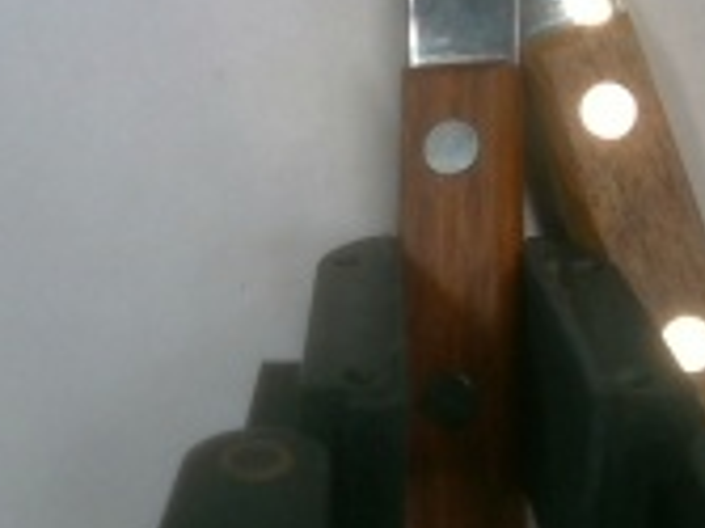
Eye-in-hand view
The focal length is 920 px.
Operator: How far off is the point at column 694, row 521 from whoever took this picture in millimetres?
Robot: 64
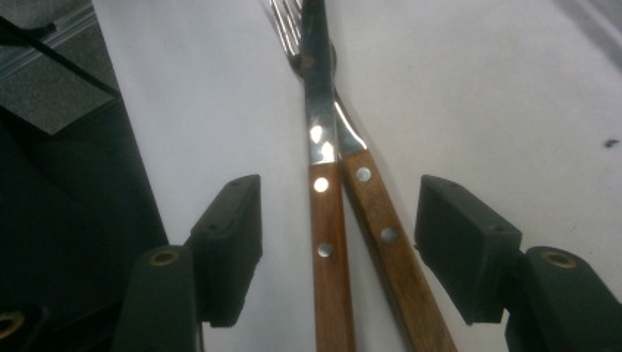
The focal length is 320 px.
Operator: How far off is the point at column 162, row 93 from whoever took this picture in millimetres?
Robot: 176
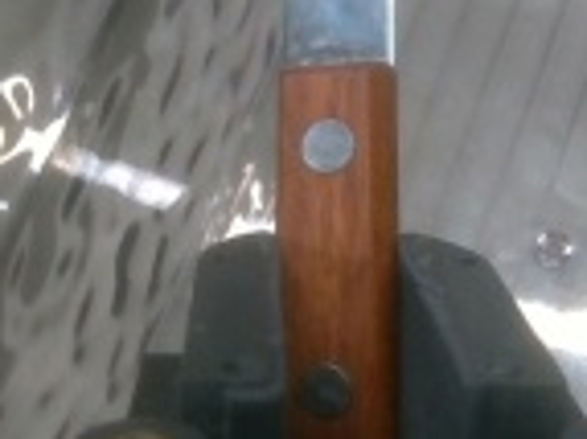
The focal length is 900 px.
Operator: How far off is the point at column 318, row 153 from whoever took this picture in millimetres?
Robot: 85
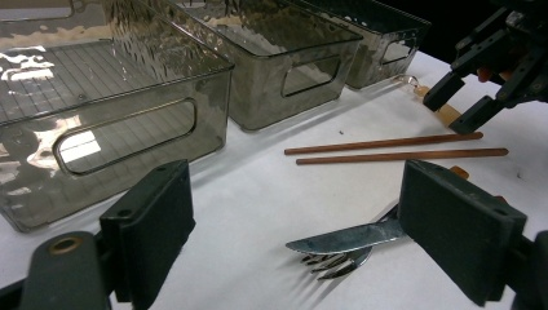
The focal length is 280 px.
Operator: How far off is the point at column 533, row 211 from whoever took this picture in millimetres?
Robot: 252
